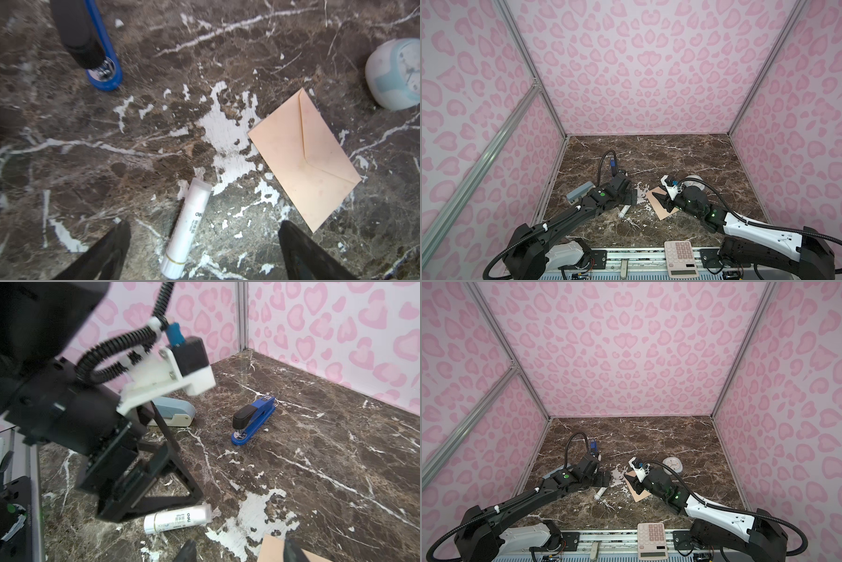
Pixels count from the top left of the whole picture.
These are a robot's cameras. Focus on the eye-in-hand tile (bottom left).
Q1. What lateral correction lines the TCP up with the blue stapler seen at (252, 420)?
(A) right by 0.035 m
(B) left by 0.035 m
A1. (A)

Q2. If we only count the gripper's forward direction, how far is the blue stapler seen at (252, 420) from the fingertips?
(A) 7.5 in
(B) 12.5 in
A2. (B)

